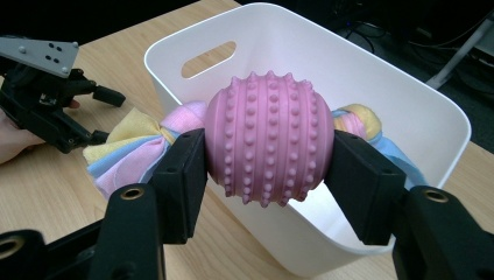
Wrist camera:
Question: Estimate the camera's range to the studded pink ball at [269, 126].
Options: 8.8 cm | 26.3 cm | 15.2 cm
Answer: 8.8 cm

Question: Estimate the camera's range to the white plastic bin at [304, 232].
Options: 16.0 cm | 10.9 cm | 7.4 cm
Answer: 16.0 cm

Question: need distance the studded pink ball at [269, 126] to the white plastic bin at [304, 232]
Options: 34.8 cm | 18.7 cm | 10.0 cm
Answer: 10.0 cm

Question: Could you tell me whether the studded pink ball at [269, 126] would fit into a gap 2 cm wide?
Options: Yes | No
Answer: No

